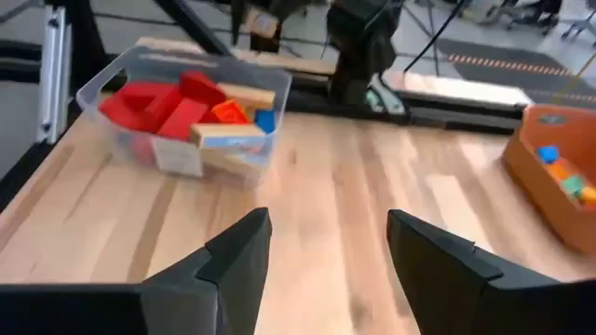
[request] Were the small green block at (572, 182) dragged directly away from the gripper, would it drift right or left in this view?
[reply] Right.
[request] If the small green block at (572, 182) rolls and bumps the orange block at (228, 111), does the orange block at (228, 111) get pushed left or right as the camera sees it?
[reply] Left.
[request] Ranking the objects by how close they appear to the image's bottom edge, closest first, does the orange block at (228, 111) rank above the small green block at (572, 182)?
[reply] No.
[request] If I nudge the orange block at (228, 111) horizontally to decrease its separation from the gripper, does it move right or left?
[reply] Right.
